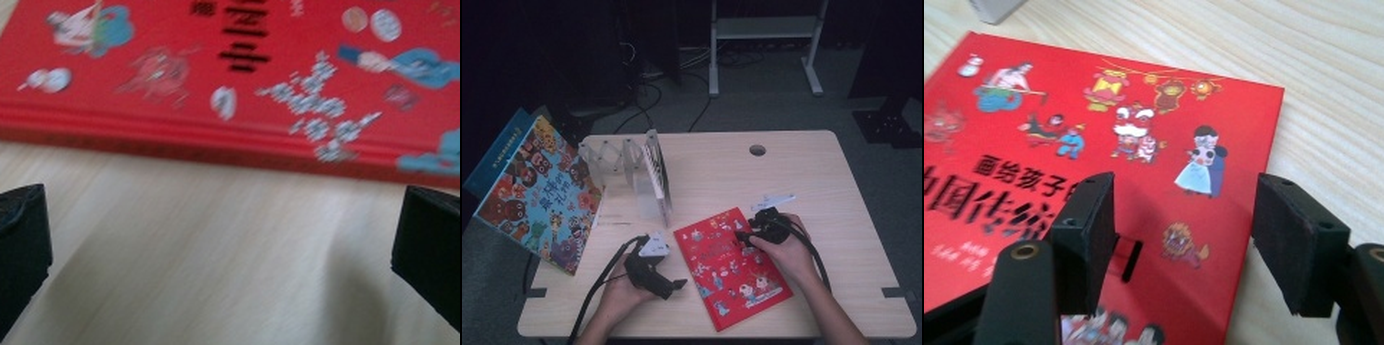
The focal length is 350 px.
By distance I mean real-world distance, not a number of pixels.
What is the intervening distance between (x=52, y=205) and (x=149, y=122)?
0.04m

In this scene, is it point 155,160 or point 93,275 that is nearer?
point 93,275

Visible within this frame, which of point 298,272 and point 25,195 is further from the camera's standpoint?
point 298,272

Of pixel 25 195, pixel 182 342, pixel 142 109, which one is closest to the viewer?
pixel 25 195

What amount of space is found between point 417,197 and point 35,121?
0.11 m

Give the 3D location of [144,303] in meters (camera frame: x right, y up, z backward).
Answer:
(-0.024, -0.036, -0.096)

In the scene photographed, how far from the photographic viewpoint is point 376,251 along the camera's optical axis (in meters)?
0.11

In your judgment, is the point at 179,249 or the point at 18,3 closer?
the point at 179,249

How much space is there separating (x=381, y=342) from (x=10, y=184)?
11.8 cm

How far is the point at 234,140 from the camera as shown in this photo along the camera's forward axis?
11.3 centimetres

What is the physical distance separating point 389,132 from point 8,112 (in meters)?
0.12

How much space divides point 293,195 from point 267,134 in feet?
0.07

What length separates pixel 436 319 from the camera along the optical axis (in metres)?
0.10

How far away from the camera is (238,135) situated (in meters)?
0.11

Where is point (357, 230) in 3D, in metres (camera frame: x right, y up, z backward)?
(0.039, -0.018, -0.115)

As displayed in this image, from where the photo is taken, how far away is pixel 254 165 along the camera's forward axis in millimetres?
119

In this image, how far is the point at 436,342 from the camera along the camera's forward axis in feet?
0.34

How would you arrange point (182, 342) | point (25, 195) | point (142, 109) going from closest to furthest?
1. point (25, 195)
2. point (182, 342)
3. point (142, 109)

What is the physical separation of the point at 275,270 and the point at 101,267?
0.167ft

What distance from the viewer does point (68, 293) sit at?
94mm

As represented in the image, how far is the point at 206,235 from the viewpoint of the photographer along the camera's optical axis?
4.24 inches

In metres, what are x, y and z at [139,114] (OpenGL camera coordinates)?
(-0.030, 0.019, -0.113)

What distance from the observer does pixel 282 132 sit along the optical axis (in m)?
0.12
